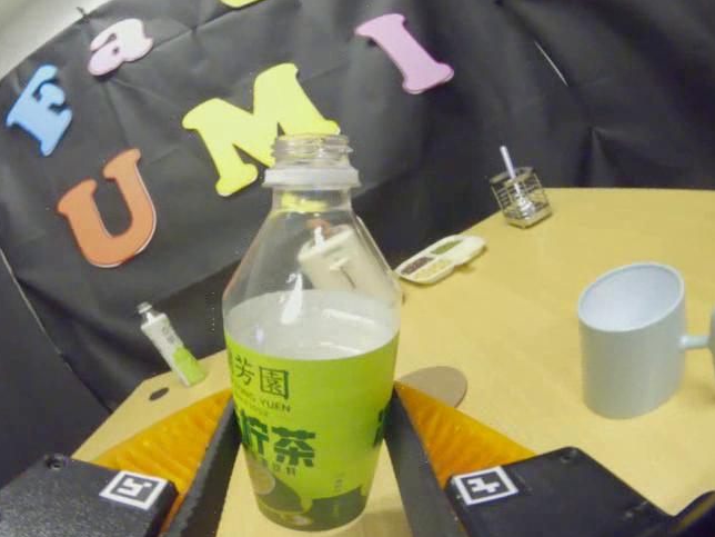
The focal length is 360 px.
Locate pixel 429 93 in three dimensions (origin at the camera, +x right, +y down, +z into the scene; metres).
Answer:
(0.200, -0.500, 0.799)

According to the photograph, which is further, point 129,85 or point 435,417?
point 129,85

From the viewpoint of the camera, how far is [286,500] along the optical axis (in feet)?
0.384

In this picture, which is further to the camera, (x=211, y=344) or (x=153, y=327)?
(x=211, y=344)

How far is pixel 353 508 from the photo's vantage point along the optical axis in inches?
5.01

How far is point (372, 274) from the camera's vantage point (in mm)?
116

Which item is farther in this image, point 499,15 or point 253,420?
point 499,15

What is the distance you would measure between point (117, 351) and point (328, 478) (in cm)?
99.6

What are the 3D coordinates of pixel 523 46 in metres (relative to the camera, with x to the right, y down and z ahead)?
(0.536, -0.731, 0.774)

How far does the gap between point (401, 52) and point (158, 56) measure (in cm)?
68.6

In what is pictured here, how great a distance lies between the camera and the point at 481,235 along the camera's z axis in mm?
769

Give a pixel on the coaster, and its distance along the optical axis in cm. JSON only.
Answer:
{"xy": [436, 383], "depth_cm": 35.8}

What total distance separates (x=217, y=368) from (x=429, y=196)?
2.162 ft

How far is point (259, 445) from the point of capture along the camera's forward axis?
0.113 metres

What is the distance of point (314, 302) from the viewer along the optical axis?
0.348 ft

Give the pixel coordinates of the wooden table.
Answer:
(650,227)

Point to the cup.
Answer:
(633, 338)

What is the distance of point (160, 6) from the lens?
26.61 inches

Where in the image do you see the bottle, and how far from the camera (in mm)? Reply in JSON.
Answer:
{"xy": [311, 360], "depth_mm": 102}

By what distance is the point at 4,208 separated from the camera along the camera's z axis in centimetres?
65.6

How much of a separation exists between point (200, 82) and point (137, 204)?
41.2cm

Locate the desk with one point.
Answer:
[653, 463]
